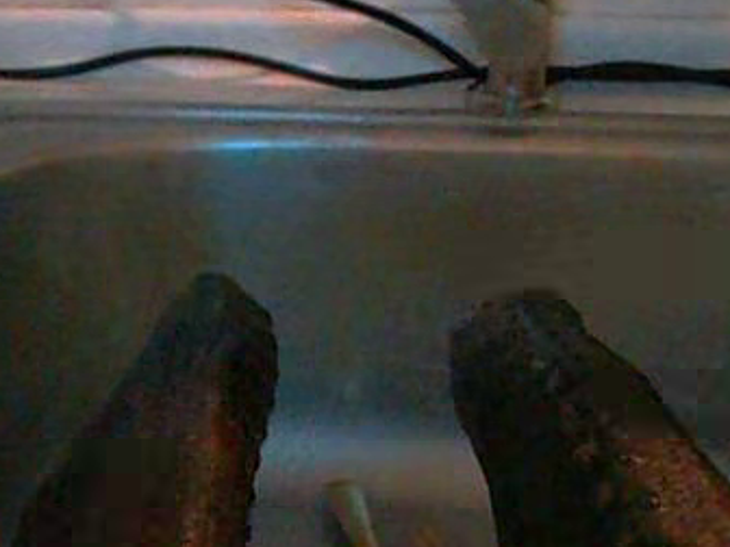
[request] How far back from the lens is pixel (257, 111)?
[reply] Maybe 40.0 cm.
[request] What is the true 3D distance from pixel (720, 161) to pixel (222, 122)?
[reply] Best guess: 22.0 cm.
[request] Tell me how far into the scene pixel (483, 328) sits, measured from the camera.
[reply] The camera is 9.7 cm from pixel (483, 328).
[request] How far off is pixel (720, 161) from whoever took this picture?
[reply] That's 38.5 cm.
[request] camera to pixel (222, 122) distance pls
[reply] Depth: 39.3 cm.
